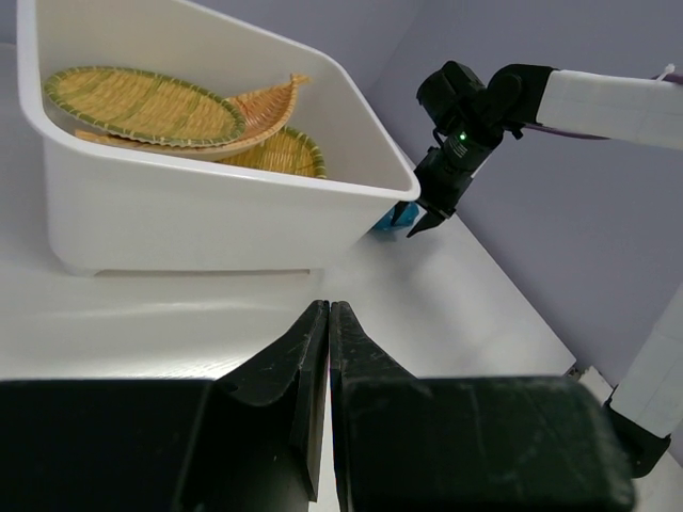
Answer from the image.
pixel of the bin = (x=192, y=219)
